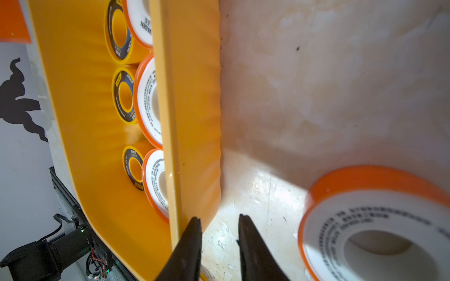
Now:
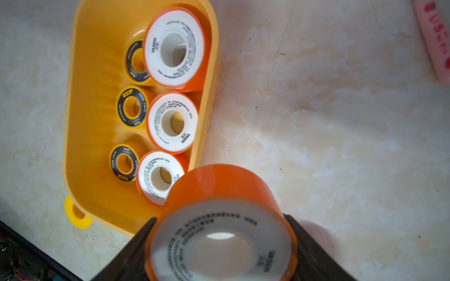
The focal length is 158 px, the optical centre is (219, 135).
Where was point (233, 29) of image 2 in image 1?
out of view
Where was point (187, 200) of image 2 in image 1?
moved
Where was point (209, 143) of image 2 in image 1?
[220, 131]
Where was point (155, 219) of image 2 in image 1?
on the gripper
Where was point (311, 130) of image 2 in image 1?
out of view
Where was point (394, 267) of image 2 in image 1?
out of view
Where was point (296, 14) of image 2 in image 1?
out of view
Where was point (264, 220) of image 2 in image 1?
moved
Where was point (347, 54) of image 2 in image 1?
out of view
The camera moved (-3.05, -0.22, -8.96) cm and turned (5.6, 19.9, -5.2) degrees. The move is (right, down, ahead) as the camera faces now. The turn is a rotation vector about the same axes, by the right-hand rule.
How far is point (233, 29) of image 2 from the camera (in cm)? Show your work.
Match in image 1: out of view, so can't triangulate
Depth ≈ 19.4 cm
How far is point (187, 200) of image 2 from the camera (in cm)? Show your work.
Match in image 1: it moved, so can't triangulate
Depth ≈ 6.6 cm
